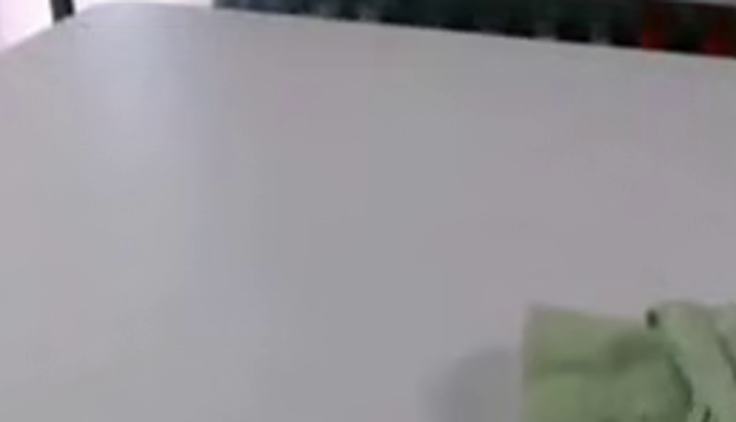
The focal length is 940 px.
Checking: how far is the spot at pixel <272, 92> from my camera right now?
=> 472 millimeters.
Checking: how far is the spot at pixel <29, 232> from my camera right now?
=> 360 millimeters.
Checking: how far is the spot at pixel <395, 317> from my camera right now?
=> 306 millimeters.
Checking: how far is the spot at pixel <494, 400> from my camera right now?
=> 268 millimeters.
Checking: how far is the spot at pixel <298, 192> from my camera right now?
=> 382 millimeters.
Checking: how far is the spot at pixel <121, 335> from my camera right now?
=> 304 millimeters.
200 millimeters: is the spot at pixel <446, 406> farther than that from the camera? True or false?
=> True.
